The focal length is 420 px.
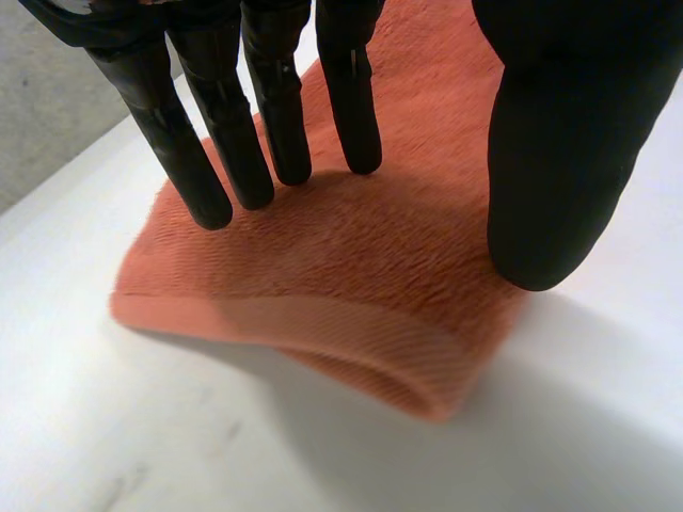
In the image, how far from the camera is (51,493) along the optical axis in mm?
167

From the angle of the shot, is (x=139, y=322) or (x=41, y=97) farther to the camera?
(x=41, y=97)

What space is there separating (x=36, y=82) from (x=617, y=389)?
27.01 inches

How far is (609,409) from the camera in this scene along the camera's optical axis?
12.7cm

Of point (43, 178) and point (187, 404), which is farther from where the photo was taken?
point (43, 178)

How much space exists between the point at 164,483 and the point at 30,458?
0.276 feet

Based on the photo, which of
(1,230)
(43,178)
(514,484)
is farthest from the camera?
(43,178)

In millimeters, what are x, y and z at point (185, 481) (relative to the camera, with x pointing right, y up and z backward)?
(-56, -79, -147)

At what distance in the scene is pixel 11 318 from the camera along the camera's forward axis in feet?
0.966

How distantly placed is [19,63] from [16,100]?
0.046m

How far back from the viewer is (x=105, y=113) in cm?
59.3

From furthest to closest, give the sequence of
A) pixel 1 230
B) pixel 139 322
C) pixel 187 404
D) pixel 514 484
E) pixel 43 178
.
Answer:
pixel 43 178
pixel 1 230
pixel 139 322
pixel 187 404
pixel 514 484

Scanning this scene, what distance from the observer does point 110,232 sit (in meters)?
0.318

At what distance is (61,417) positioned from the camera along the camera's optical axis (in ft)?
0.639

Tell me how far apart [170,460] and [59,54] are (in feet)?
1.970

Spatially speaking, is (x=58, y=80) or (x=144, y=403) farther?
(x=58, y=80)

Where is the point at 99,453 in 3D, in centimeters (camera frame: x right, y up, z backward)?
(-10.0, -8.0, -17.0)

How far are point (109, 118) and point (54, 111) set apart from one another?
65 mm

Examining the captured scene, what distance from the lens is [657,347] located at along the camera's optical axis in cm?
13.6

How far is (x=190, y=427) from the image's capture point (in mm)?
163

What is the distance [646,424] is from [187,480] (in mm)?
149

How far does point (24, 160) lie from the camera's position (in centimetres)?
55.6

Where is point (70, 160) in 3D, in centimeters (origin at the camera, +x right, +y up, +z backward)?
(-38.3, 14.0, -58.6)
